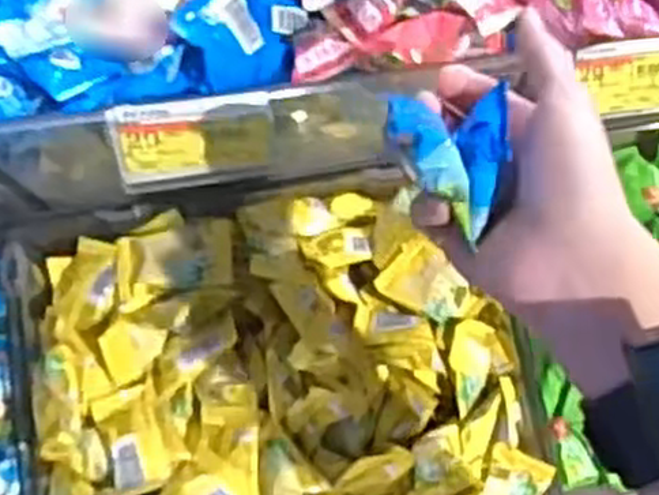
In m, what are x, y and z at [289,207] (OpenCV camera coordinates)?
(-0.022, -0.028, 0.663)

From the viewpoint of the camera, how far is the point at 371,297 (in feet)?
2.227

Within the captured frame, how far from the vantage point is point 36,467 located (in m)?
0.645

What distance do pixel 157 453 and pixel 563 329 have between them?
350 millimetres

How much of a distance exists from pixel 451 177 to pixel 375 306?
0.310 meters

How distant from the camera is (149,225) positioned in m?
0.679

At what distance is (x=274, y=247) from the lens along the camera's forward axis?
0.675 meters

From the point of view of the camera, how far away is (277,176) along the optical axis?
69.0 cm

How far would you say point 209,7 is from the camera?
1.746 feet

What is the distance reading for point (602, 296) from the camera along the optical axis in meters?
0.350

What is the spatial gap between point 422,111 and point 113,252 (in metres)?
0.340

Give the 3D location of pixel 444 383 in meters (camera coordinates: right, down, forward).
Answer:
(0.077, 0.087, 0.641)

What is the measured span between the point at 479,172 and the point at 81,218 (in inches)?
14.36

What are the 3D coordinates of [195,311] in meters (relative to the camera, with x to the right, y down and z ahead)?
(-0.078, 0.038, 0.659)

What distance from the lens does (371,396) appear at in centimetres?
66.2

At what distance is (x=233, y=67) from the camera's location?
0.545 metres
